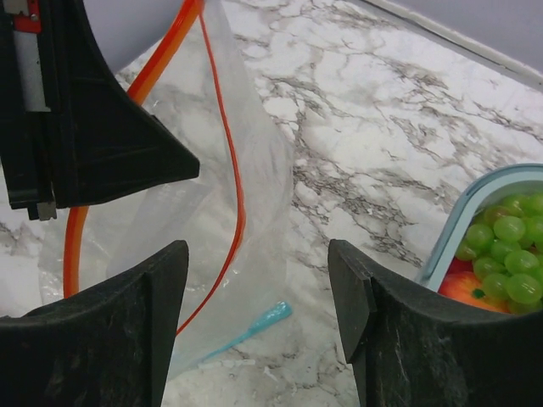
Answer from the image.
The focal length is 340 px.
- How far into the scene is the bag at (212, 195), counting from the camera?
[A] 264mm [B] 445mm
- B
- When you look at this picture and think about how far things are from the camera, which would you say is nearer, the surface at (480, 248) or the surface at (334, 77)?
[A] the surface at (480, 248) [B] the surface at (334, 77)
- A
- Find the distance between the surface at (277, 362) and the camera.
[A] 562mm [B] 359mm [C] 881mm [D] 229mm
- B
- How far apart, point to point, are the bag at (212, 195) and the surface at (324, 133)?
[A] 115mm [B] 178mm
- B
